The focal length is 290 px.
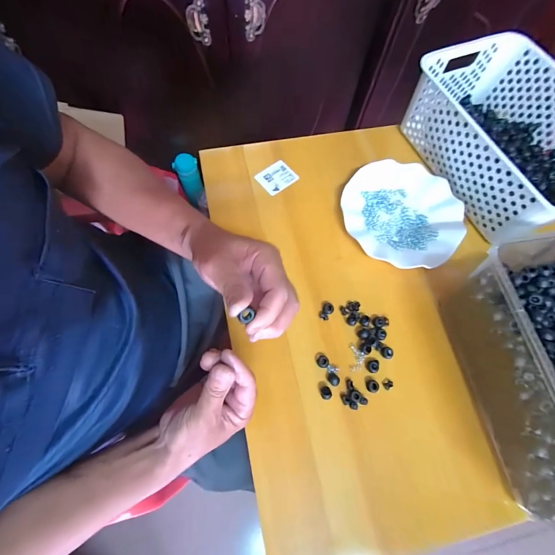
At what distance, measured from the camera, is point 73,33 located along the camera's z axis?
25.86 inches

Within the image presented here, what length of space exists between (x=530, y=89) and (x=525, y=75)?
24mm

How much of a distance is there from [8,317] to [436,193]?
21.96 inches

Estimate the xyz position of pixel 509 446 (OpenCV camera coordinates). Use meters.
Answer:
(0.254, 0.186, 0.318)

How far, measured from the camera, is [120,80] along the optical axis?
74.9 cm

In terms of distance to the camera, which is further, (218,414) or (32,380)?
(218,414)

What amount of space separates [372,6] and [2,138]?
0.700m

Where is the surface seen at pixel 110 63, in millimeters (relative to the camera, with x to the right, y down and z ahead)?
(-413, -529, 716)

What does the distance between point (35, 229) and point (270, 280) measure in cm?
17.7

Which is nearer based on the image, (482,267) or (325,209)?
(482,267)

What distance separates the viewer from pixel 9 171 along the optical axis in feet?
0.627

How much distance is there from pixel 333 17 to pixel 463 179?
455mm

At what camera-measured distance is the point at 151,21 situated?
0.639 m

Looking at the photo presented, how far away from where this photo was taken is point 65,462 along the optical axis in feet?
0.956

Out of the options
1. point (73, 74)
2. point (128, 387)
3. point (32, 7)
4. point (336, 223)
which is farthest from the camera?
point (73, 74)

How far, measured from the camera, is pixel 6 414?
19.0 cm

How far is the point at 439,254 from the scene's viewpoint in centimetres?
42.4

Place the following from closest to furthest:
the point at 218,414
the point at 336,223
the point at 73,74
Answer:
the point at 218,414 → the point at 336,223 → the point at 73,74

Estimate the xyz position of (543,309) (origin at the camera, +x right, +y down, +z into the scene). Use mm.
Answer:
(311, 37, 341)

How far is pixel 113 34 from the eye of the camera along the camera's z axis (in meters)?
0.664

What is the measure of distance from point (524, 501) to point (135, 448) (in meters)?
0.422

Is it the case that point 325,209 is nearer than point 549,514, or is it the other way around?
point 549,514

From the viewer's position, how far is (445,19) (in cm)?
62.0
